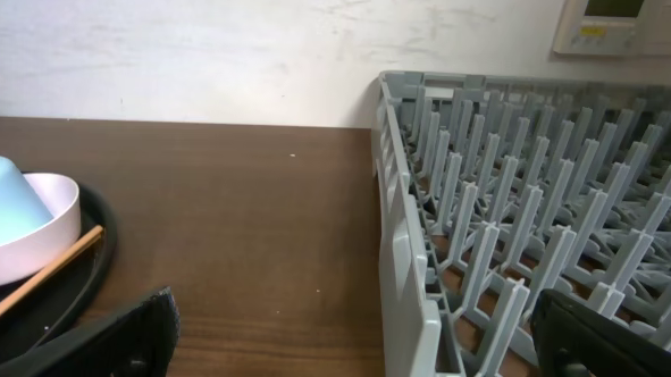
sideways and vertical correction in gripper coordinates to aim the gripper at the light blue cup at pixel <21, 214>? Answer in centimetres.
27.7 left, 8.8 down
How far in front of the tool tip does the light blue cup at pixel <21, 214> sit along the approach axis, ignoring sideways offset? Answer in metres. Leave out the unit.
0.189
